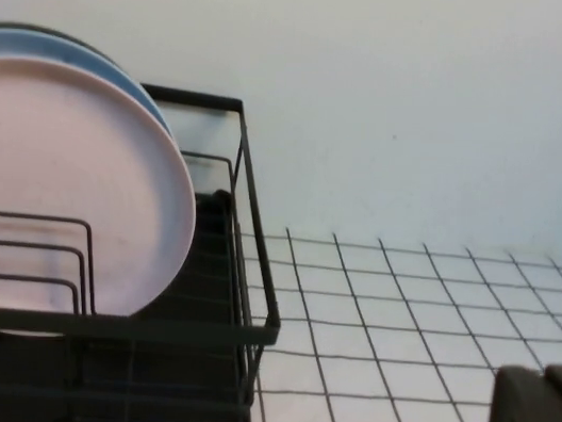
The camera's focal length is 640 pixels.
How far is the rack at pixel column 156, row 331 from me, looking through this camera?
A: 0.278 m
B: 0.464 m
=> A
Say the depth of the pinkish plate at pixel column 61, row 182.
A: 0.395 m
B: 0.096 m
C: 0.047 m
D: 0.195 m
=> A
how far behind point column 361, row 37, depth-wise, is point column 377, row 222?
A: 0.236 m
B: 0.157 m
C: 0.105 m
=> C
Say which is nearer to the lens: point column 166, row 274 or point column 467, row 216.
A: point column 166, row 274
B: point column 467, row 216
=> A
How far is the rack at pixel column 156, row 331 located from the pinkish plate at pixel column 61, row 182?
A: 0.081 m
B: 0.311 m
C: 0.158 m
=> C
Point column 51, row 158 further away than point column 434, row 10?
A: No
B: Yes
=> A
